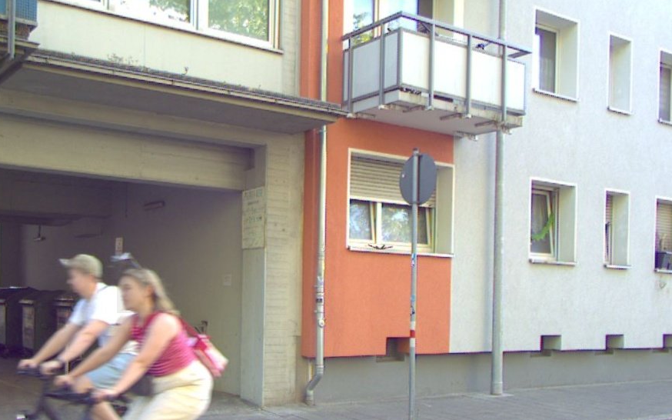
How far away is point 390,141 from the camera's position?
11.5m

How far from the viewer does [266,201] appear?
10156mm

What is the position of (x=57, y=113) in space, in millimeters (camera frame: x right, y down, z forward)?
(-3199, -1096, 8454)

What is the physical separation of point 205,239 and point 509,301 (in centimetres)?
520

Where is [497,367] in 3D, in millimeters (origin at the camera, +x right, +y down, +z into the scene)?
(2617, 2536, 13195)

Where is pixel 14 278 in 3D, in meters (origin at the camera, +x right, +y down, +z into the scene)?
(-8.06, 1.59, 17.99)

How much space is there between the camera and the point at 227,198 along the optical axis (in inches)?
433

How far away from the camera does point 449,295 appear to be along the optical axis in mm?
12220

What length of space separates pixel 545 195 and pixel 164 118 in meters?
8.08

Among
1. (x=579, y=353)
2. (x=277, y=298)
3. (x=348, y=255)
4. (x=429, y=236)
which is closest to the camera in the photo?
(x=277, y=298)

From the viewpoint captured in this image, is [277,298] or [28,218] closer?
[277,298]

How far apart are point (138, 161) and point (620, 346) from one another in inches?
409

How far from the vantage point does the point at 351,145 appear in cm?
1106

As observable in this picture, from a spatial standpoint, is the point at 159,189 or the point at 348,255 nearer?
the point at 348,255

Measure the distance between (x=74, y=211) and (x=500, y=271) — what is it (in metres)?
7.90

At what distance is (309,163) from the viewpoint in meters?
10.5

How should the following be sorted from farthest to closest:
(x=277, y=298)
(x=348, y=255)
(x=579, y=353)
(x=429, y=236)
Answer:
(x=579, y=353) > (x=429, y=236) > (x=348, y=255) > (x=277, y=298)

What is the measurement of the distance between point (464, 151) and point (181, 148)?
4.75 meters

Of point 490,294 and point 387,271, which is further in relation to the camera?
point 490,294

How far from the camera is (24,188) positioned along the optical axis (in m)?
13.0

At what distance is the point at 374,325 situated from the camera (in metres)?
11.1

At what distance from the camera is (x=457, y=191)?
41.0 feet

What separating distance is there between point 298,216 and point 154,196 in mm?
3208
